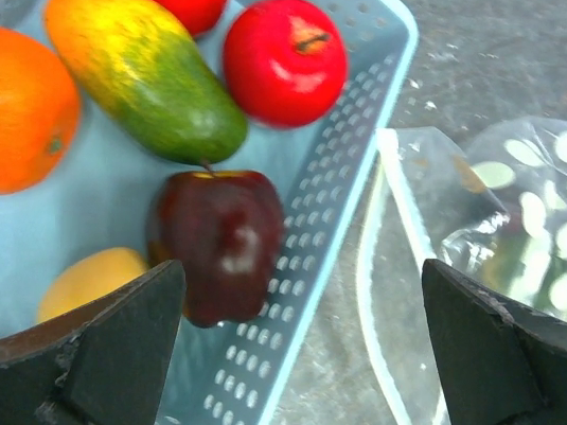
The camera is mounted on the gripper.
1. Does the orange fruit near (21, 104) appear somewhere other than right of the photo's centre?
Yes.
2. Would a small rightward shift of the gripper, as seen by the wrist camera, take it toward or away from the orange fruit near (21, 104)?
Away from.
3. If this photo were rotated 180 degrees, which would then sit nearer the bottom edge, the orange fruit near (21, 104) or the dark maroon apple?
The orange fruit.
